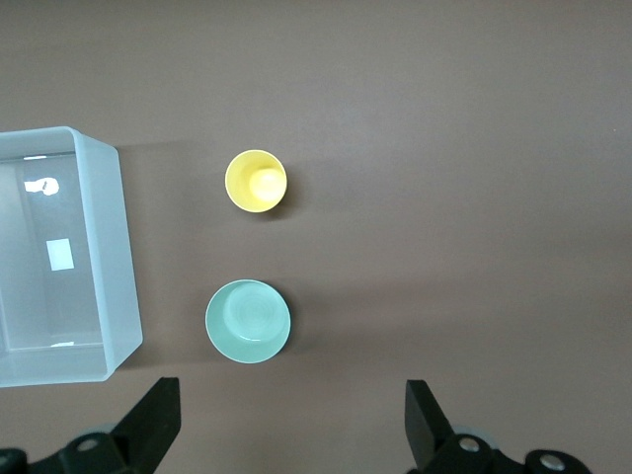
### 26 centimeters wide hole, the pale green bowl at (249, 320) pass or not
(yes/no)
yes

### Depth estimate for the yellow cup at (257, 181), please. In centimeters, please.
about 54.9 centimeters

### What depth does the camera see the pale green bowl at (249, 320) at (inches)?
about 22.7 inches

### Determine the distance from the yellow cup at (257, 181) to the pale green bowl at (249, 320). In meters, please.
about 0.208 meters

